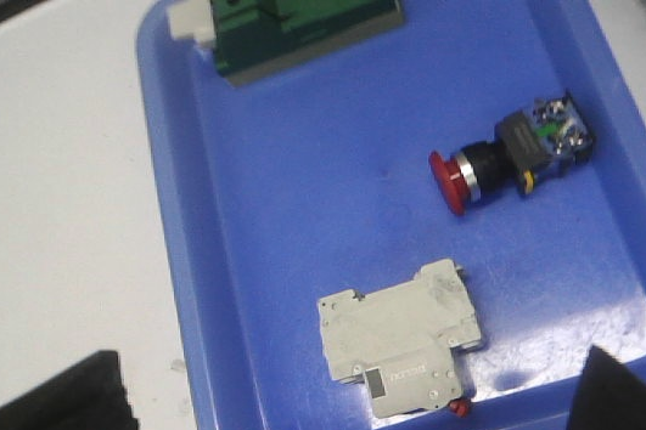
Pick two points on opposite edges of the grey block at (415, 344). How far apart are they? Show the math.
Real size: about 7.6 cm
Edges: (329, 372), (479, 324)
Size in the image = sqrt((479 - 329)^2 + (372 - 324)^2) = 157 px
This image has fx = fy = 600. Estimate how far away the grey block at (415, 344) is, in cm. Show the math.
Distance from the camera = focal length * real size / size in the image = 600 * 7.6 / 157 = 29.0 cm
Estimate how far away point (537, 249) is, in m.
0.311
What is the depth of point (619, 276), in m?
0.296
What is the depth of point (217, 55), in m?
0.363
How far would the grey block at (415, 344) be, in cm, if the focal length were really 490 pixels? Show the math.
Distance from the camera = focal length * real size / size in the image = 490 * 7.6 / 157 = 23.7 cm
